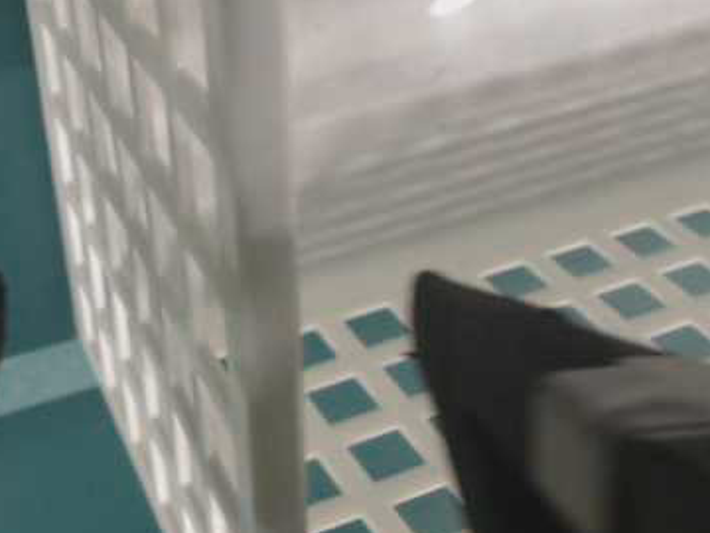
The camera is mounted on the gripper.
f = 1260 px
The spot at (x=62, y=271) is how far from the camera? 22.5 centimetres.
Would the spot at (x=24, y=52) be more than 50 centimetres from the camera in this shot? No.
Range to the spot at (x=164, y=500)? 17.8 centimetres.
What's the camera depth reading for the spot at (x=71, y=476)? 24.8 centimetres.
What is the depth value of the spot at (x=192, y=425)? 15.0 centimetres.
Find the distance between the spot at (x=602, y=66) and the camera. 25.4 centimetres.
Depth to the spot at (x=363, y=160), please. 23.8 centimetres.
Distance of the spot at (x=192, y=425) relative to the spot at (x=363, y=160)? 9.8 centimetres.
